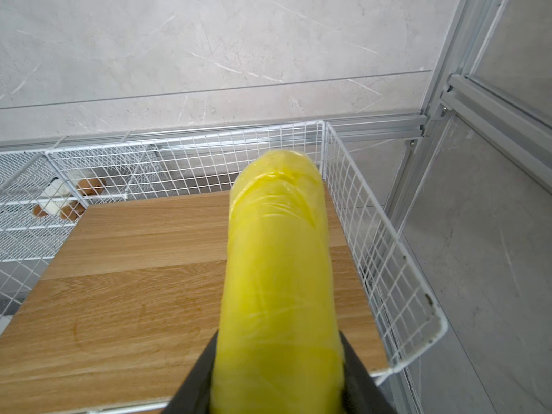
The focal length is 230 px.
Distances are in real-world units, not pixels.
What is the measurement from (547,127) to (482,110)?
0.213 ft

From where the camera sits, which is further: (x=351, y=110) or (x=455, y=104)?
(x=351, y=110)

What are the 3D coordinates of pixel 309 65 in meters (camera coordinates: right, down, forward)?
(0.047, -0.182, 0.319)

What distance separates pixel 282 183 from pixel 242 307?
0.190ft

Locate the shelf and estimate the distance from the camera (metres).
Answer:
(125, 268), 0.220 metres

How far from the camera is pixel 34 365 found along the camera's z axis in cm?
16.9

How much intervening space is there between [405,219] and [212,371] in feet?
1.644

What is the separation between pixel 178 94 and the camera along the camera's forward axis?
1.117ft

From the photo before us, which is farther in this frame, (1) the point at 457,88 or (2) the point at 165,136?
(2) the point at 165,136

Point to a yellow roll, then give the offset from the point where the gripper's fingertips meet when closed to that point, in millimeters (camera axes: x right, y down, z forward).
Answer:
(275, 268), offset (-4, -29, -9)

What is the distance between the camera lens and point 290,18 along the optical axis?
284mm

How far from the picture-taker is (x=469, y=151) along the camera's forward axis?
1.019 feet

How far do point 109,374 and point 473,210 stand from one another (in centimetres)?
42.8

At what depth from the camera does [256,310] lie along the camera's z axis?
78mm

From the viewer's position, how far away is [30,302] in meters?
0.202

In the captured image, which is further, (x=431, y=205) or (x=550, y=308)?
(x=431, y=205)

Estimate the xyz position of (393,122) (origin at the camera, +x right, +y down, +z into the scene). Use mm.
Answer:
(180, -121, 351)

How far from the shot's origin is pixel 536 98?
0.734ft

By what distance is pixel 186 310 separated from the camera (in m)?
0.189
